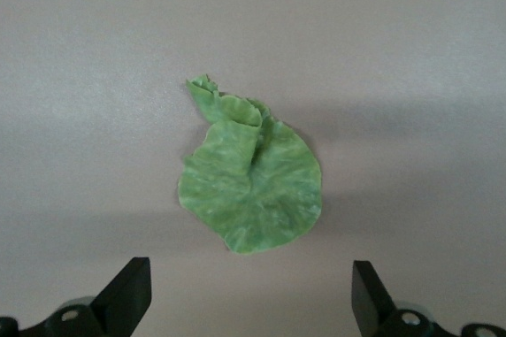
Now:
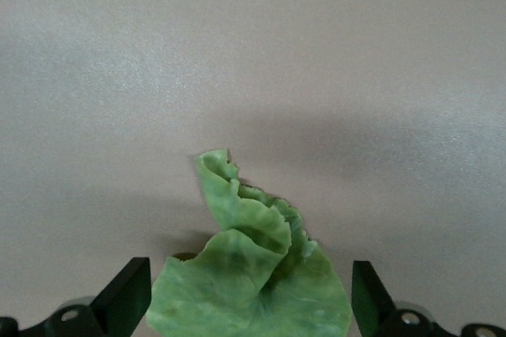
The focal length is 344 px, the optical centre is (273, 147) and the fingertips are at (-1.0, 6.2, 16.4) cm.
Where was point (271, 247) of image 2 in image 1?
[249, 125]
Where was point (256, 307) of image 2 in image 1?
[251, 175]
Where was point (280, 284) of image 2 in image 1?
[264, 154]
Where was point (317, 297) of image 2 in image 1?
[290, 157]
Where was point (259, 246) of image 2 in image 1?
[241, 125]
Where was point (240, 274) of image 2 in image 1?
[234, 150]
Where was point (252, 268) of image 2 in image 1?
[240, 143]
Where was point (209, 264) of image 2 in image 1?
[211, 149]
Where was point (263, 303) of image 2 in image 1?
[256, 172]
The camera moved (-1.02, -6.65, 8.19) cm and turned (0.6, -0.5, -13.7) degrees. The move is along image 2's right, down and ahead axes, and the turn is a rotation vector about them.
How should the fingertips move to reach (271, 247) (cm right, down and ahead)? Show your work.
In image 1: (249, 125)
Lens distortion: small
Without the rotation = (249, 125) rotated by (-0.6, 0.5, 13.7) degrees = (257, 124)
Shift in y = 124 - 247 = -123 px
Pixels from centre = 124 - 147 = -23 px
Depth = (focal length · move down - pixels from centre · move ahead) / shift = (344 · (-6.65) - (-23) · 8.19) / (-123) = (-2287.6 - (-188.37)) / (-123) = -2099.23 / (-123) = 17.1 cm
Right of the camera = (x - centre x) · depth / focal length = (271 - 273) · 17.1 / 344 = -0.1 cm
Down from the camera = (y - centre y) · depth / focal length = (247 - 147) · 17.1 / 344 = 5.0 cm
From the fingertips = (right, down, depth) - fingertips = (-0.1, 5.0, 17.1) - (-1.0, 6.2, 16.4) = (0.9, -1.2, 0.7) cm
If I closed now, would that point be between the fingertips? maybe
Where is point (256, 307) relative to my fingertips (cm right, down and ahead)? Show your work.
In image 1: (251, 175)
Lens distortion: small
Without the rotation = (251, 175) rotated by (-0.6, 0.5, 13.7) degrees = (248, 173)
Shift in y = 173 - 307 = -134 px
Pixels from centre = 173 - 147 = 26 px
Depth = (focal length · move down - pixels from centre · move ahead) / shift = (344 · (-6.65) - 26 · 8.19) / (-134) = (-2287.6 - 212.94) / (-134) = -2500.54 / (-134) = 18.7 cm
Right of the camera = (x - centre x) · depth / focal length = (256 - 273) · 18.7 / 344 = -0.9 cm
Down from the camera = (y - centre y) · depth / focal length = (307 - 147) · 18.7 / 344 = 8.7 cm
From the fingertips = (right, down, depth) - fingertips = (-0.9, 8.7, 18.7) - (-1.0, 6.2, 16.4) = (0.1, 2.5, 2.3) cm
If I closed now, would that point be between the fingertips? no
